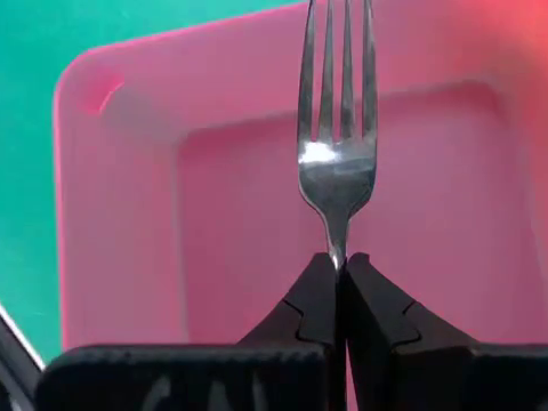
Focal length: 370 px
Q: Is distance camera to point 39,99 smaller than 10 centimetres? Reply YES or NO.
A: NO
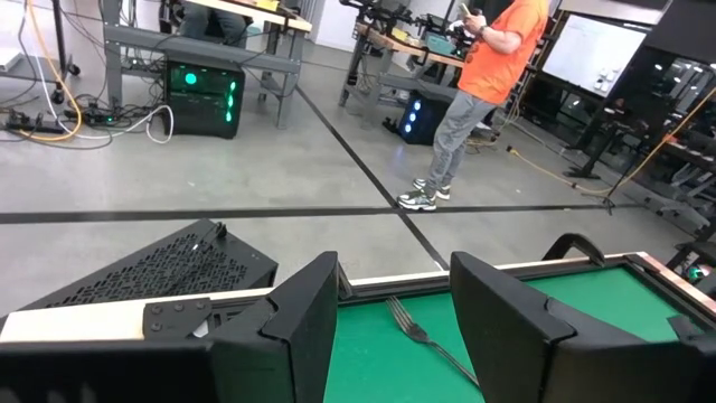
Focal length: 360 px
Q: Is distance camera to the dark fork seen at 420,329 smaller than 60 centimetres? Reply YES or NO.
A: YES
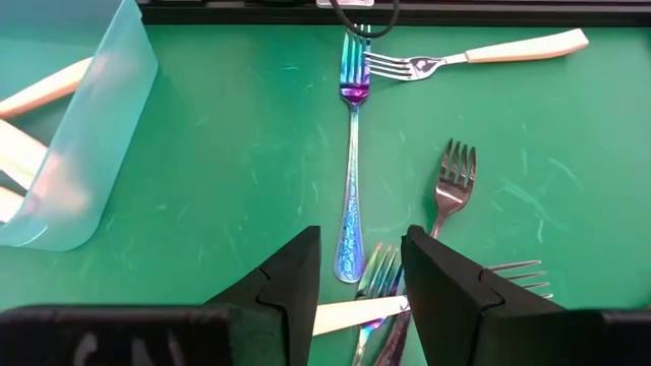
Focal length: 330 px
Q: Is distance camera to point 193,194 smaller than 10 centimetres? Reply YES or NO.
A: NO
